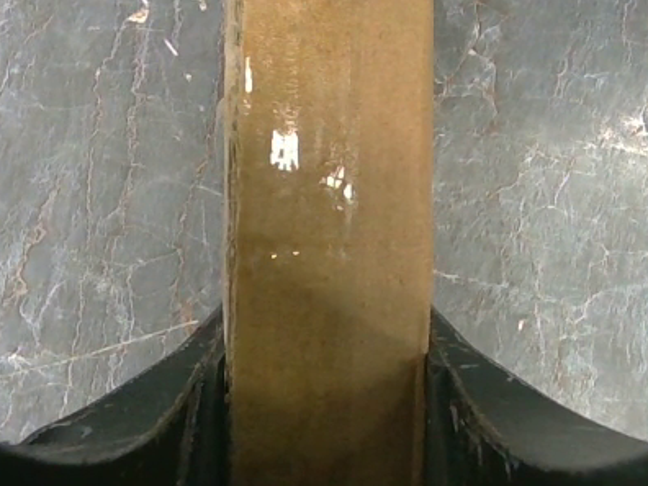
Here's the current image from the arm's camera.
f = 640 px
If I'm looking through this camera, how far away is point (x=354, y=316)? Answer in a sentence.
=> In camera coordinates, point (x=354, y=316) has a depth of 10 centimeters.
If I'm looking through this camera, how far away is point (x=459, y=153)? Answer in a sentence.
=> In camera coordinates, point (x=459, y=153) has a depth of 22 centimeters.
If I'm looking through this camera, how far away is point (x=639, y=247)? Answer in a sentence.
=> In camera coordinates, point (x=639, y=247) has a depth of 21 centimeters.
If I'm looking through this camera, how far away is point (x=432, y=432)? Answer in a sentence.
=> In camera coordinates, point (x=432, y=432) has a depth of 10 centimeters.
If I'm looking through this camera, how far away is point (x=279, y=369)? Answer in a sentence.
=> In camera coordinates, point (x=279, y=369) has a depth of 10 centimeters.
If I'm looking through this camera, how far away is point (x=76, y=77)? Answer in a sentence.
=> In camera coordinates, point (x=76, y=77) has a depth of 25 centimeters.
